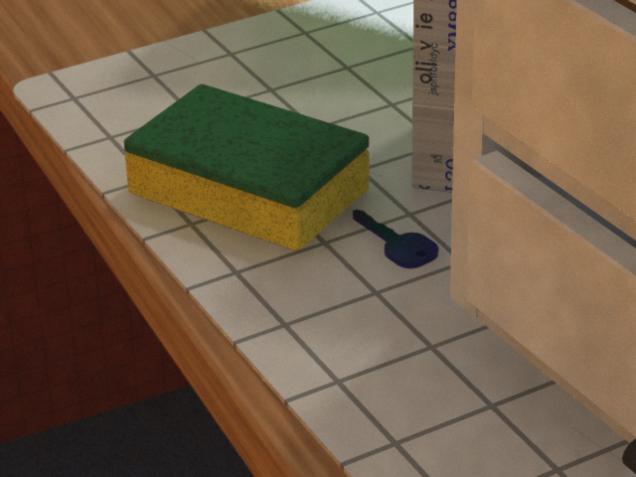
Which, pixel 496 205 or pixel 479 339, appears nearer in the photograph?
pixel 496 205

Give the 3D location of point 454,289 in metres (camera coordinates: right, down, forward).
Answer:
(0.053, 0.020, 0.731)

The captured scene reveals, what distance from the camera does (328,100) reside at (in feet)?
2.831

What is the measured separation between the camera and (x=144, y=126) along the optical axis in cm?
79.4

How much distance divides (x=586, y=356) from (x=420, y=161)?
17.0cm

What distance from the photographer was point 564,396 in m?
0.684

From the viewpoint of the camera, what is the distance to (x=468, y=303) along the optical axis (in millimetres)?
725

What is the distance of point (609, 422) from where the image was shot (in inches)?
26.33

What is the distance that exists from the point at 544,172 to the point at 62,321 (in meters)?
1.327

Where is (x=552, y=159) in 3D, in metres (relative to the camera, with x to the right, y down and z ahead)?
(0.077, -0.026, 0.625)

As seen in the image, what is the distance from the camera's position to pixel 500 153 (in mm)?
670

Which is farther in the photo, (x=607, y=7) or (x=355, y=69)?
(x=355, y=69)

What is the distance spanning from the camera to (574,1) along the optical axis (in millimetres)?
588

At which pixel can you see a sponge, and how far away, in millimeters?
[247,165], 767 millimeters

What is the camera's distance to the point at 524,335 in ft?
2.216

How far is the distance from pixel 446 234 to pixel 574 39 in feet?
0.627

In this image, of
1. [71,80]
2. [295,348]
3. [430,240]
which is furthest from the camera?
[71,80]

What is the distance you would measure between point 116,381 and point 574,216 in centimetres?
140.8
